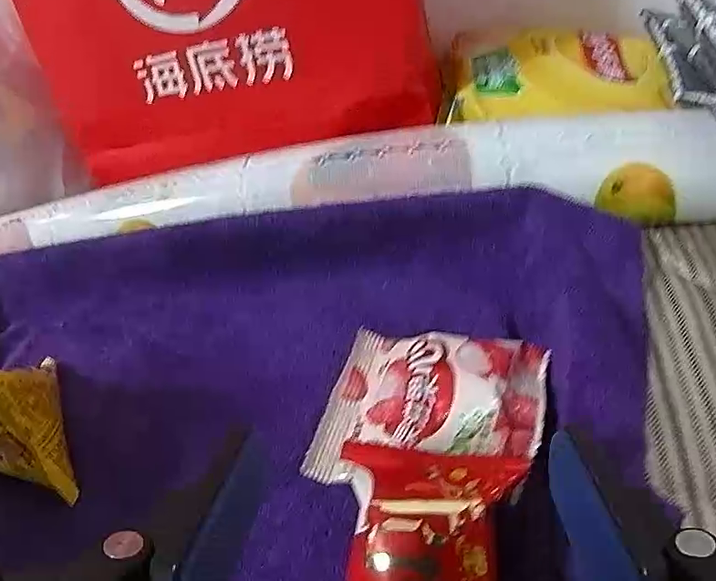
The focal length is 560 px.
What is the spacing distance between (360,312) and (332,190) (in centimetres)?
5.9

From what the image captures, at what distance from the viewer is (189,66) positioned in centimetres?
27.5

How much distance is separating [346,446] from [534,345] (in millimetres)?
77

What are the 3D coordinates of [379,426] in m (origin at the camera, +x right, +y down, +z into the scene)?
(0.007, 0.044, 0.178)

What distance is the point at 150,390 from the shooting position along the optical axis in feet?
0.762

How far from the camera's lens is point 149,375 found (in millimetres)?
240

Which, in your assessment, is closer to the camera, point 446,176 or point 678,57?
point 446,176

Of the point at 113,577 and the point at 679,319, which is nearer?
the point at 113,577

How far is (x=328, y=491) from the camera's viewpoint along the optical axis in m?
0.180

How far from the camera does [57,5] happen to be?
25.2 cm

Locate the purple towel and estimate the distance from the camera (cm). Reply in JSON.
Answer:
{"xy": [254, 314], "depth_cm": 25.0}

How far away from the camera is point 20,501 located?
19.6cm

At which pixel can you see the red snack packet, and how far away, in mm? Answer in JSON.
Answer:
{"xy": [423, 578], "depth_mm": 131}

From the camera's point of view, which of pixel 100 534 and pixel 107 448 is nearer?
pixel 100 534

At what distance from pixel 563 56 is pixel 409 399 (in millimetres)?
237

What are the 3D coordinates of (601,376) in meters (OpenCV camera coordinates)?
(0.074, 0.026, 0.158)

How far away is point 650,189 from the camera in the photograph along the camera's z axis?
0.228m

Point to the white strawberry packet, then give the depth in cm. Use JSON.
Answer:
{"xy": [446, 396], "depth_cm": 17.8}

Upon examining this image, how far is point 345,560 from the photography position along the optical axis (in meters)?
0.161

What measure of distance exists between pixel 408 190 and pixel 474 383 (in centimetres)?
10.1
